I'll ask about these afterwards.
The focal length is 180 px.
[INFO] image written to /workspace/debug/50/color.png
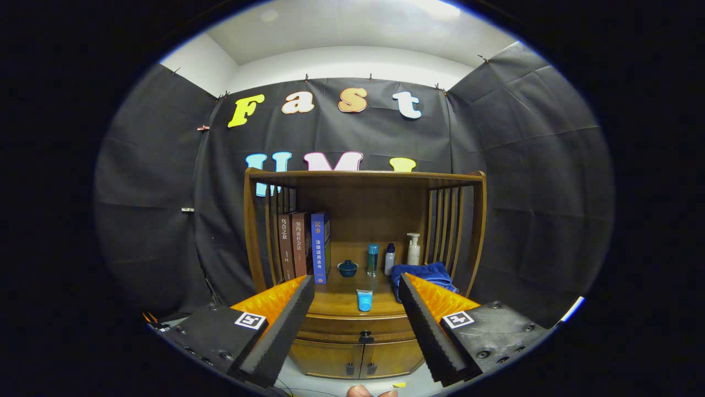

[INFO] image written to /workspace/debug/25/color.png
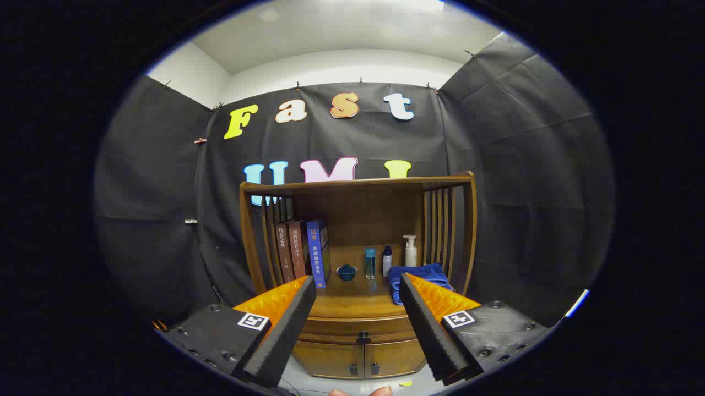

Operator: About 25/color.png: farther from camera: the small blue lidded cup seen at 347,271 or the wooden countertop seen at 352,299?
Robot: the small blue lidded cup
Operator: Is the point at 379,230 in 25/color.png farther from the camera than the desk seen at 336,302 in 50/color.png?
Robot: yes
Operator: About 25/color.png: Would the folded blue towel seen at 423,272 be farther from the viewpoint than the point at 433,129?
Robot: no
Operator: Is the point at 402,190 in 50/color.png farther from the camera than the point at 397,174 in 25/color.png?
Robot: no
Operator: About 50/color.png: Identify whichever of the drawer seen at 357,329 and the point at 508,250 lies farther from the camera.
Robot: the point at 508,250
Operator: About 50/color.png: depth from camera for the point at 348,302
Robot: about 45.5 cm
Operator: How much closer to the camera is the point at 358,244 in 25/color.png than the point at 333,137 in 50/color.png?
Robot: 25.5 cm
